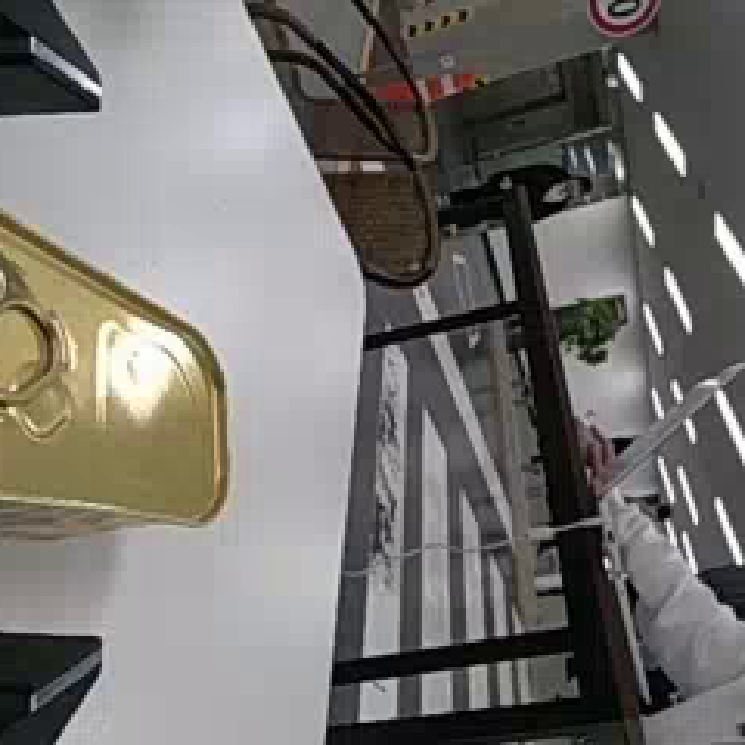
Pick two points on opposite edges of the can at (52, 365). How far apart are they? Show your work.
Real size ~ 5.5 cm
Edges: (45, 508), (58, 247)
Apparent size = sqrt((58 - 45)**2 + (508 - 247)**2) = 261 px
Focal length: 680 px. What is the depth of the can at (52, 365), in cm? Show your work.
Distance = focal length * real size / apparent size = 680 * 5.5 / 261 = 14.3 cm
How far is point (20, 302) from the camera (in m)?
0.129
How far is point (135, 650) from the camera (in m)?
0.207
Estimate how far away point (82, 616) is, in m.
0.190
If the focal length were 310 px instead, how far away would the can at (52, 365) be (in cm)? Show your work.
Distance = focal length * real size / apparent size = 310 * 5.5 / 261 = 6.5 cm
